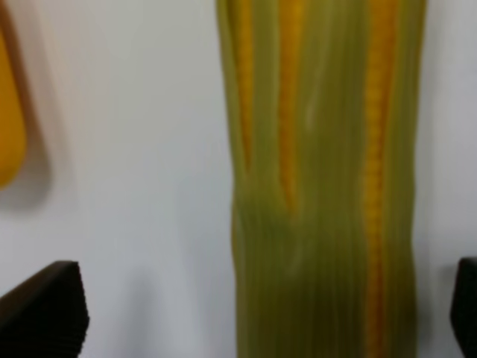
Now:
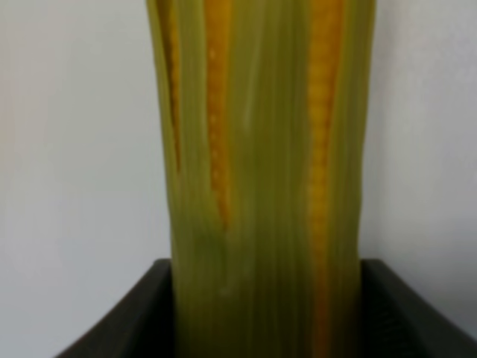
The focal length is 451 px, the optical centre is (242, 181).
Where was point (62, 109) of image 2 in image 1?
[140, 120]
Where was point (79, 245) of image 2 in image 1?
[154, 242]
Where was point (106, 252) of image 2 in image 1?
[179, 248]
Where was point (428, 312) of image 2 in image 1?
out of view
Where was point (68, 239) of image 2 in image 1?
[144, 236]
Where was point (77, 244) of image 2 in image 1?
[152, 241]
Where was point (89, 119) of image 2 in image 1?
[164, 129]
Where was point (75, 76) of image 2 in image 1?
[151, 90]
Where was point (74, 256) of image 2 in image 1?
[150, 253]
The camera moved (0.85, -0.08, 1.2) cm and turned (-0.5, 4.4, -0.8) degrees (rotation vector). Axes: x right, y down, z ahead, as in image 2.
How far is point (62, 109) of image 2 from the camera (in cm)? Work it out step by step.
Match in image 1: (140, 120)
Lens distortion: small
Corrected for the turn = (140, 120) rotated by (0.5, -4.4, 0.8) degrees = (104, 113)
Shift in x = 104 - 62 = 42 px
Pixels from centre = 104 - 242 = -138 px
Depth = (focal length * move right - pixels from centre * move ahead) / shift = (451 * 0.85 - (-138) * 1.2) / 42 = (383.35 - (-165.6)) / 42 = 548.95 / 42 = 13.1 cm
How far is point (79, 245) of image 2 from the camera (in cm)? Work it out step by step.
Match in image 1: (154, 242)
Lens distortion: small
Corrected for the turn = (154, 242) rotated by (0.5, -4.4, 0.8) degrees = (117, 238)
Shift in x = 117 - 79 = 38 px
Pixels from centre = 117 - 242 = -125 px
Depth = (focal length * move right - pixels from centre * move ahead) / shift = (451 * 0.85 - (-125) * 1.2) / 38 = (383.35 - (-150)) / 38 = 533.35 / 38 = 14.0 cm
